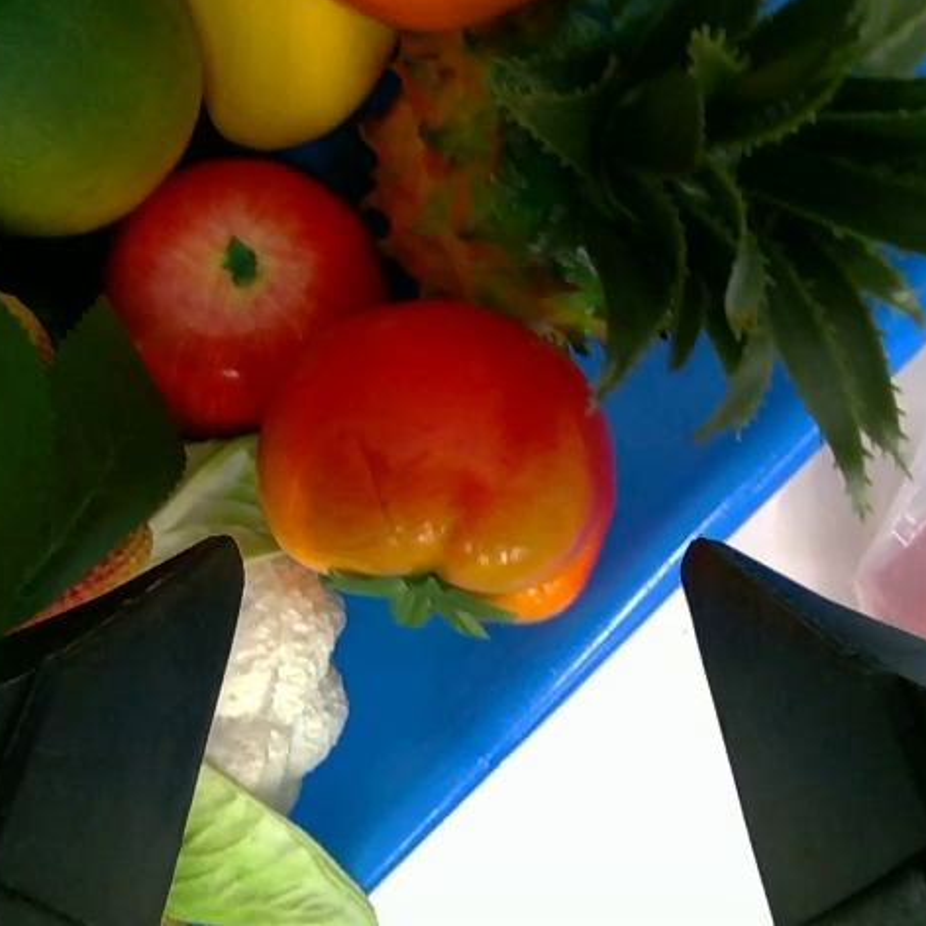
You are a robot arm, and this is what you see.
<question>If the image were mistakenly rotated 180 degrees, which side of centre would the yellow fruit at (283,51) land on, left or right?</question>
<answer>right</answer>
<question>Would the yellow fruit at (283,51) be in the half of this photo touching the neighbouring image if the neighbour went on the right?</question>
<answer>no</answer>
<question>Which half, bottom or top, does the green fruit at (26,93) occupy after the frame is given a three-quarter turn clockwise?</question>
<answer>bottom</answer>
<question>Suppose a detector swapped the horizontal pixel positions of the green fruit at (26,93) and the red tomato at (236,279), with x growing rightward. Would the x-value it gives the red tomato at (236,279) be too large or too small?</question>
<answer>too small</answer>
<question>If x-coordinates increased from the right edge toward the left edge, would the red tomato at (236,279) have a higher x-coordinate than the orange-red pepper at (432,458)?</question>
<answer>yes</answer>
